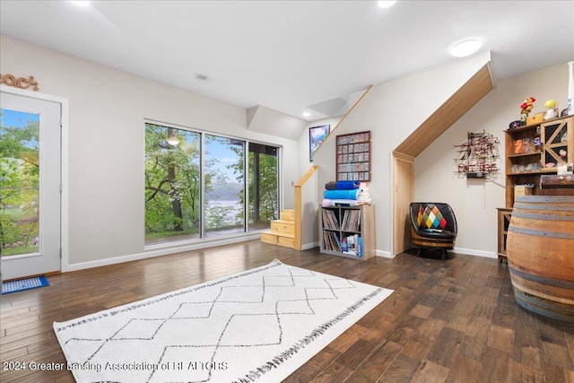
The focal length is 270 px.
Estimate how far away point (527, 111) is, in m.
3.568
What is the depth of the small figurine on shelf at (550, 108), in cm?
327.9
